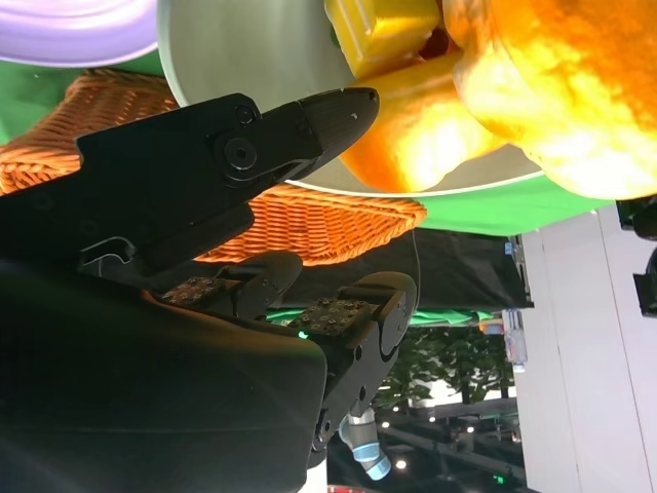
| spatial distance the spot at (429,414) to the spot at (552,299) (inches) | 177.5 |
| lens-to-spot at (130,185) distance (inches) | 2.7 |
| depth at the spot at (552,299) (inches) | 96.1 |
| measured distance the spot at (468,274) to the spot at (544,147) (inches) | 39.6 |
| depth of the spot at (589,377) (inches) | 86.5 |
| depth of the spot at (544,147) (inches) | 4.1 |
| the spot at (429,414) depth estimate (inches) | 247.6 |
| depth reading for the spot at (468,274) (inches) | 41.7 |
